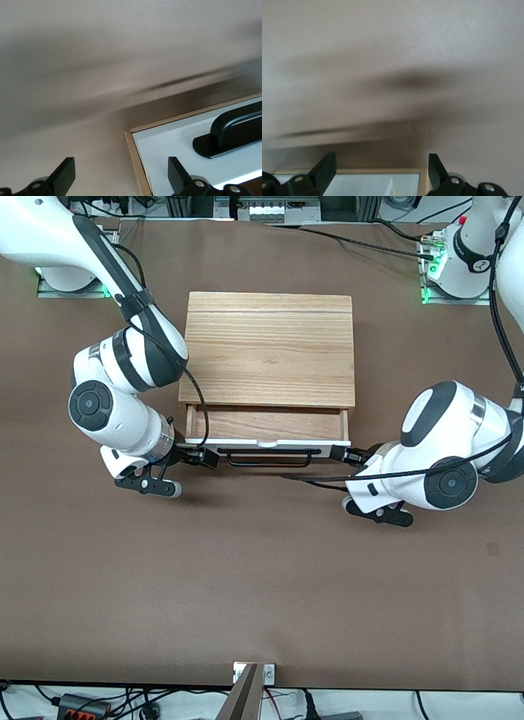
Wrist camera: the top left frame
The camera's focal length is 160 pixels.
Please compute the straight-line distance between the spot at 12,76 and the handle at pixel 233,130. (in millimetres) That's roughly 364 mm.
Is the spot at 252,49 located more distant from the camera compared to the spot at 135,31? yes
what's the real distance the spot at 94,29 to the spot at 135,31
(in millimetres) Roughly 62 mm in a straight line.
Please report the distance between the lens and the handle at pixel 233,130. (in millimetres) Approximately 267 mm.
the spot at 117,130 further from lens than the spot at 169,159 yes
